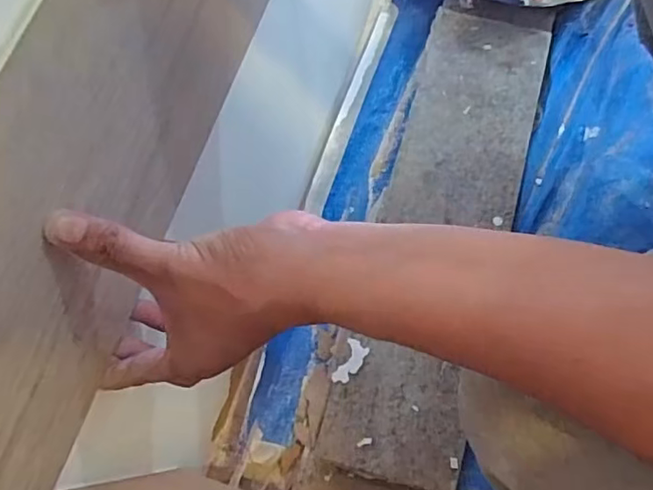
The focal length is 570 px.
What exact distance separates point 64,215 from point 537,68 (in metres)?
0.621

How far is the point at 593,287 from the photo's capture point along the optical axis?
248 millimetres

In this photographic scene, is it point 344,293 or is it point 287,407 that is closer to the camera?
point 344,293

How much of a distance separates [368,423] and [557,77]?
49.0 centimetres

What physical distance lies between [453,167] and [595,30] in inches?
11.14

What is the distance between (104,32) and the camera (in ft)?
0.883

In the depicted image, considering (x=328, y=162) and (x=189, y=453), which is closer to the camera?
(x=189, y=453)

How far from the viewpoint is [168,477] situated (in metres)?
0.499

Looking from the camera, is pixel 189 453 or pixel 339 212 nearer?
pixel 189 453

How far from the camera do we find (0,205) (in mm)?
246

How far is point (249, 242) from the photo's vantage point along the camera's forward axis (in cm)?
28.0

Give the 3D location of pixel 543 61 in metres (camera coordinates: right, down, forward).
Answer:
(0.278, -0.235, 0.711)

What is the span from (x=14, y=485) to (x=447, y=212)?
0.491 meters

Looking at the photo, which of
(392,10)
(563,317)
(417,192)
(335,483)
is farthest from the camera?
(392,10)

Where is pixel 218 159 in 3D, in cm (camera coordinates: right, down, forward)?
(-13.7, -11.0, 74.2)

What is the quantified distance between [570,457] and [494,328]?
0.302 ft

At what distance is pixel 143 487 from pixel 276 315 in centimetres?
23.2

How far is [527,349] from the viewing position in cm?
24.7

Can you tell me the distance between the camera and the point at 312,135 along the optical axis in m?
0.767

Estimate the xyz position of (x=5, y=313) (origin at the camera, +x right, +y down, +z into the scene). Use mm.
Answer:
(-143, 30, 266)

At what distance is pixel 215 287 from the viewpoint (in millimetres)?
279

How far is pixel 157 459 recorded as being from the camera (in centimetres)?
62.3

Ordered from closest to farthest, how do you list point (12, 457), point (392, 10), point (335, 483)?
point (12, 457) < point (335, 483) < point (392, 10)
